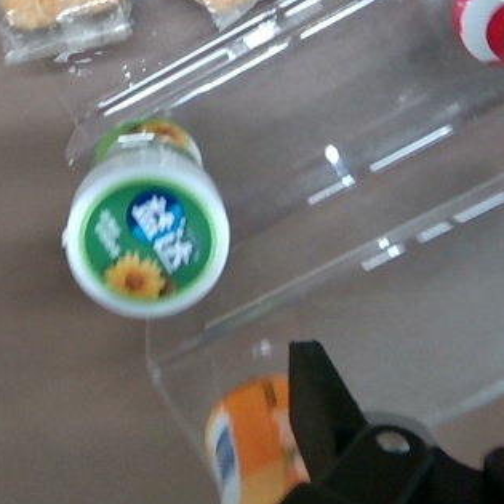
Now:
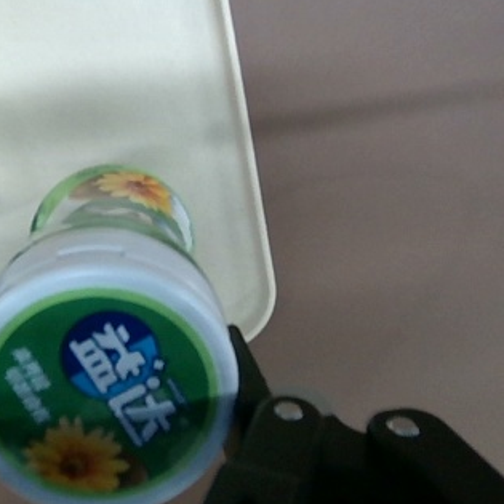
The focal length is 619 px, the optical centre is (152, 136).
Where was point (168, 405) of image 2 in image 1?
moved
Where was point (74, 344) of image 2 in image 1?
moved
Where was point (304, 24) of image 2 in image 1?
out of view
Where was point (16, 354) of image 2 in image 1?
moved
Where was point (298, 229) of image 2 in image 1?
out of view
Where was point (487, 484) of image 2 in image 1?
on the gripper
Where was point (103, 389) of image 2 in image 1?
moved
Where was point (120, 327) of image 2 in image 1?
moved
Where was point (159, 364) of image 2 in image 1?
moved
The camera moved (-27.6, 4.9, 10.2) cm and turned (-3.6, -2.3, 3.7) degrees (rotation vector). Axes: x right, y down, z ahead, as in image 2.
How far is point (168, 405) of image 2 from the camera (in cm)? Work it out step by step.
Same point in image 1: it moved, so can't triangulate
Estimated depth ~ 11.9 cm
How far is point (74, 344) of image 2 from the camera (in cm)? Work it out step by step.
Same point in image 1: it moved, so can't triangulate
Estimated depth ~ 11.6 cm
